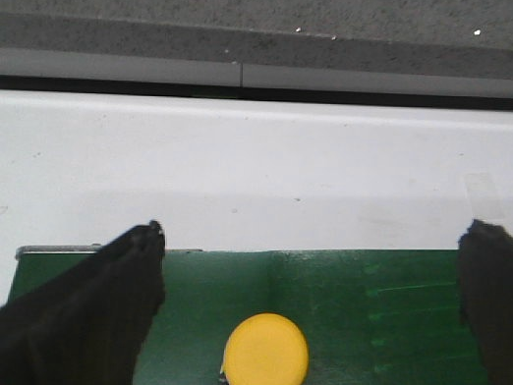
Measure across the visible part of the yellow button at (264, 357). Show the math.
Actual size: about 4.0 cm
Edge pixels: (224, 357), (308, 357)
Apparent size = 308 - 224 = 84 px
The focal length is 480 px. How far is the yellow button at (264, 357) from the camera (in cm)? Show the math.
Distance from the camera = focal length * actual size / apparent size = 480 * 4.0 / 84 = 22.9 cm
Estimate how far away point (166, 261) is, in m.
0.30
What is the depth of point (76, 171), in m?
0.40
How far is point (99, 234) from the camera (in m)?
0.37
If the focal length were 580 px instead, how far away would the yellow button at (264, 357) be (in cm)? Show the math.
Distance from the camera = focal length * actual size / apparent size = 580 * 4.0 / 84 = 27.6 cm
